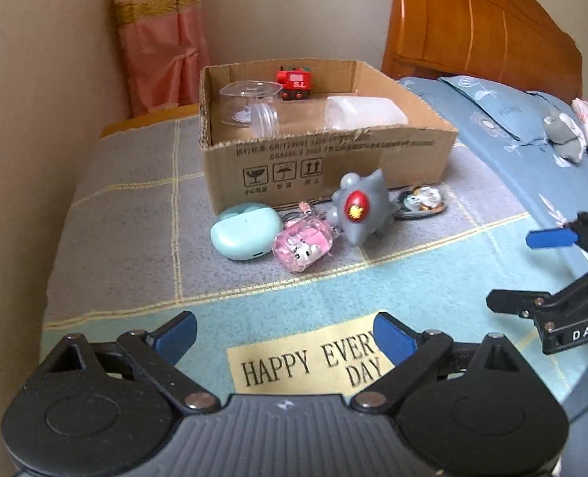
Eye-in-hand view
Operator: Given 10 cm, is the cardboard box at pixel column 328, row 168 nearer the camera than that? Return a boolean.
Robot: false
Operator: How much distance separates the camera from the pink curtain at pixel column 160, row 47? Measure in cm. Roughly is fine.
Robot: around 55 cm
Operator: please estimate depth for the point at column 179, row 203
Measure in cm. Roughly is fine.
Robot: around 26 cm
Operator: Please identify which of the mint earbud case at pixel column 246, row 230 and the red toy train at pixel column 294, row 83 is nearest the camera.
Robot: the mint earbud case
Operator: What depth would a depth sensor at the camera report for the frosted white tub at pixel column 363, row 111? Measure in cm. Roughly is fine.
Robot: around 29 cm
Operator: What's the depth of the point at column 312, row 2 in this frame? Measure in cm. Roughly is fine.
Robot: around 79 cm
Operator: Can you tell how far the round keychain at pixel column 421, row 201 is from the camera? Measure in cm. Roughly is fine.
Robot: around 28 cm
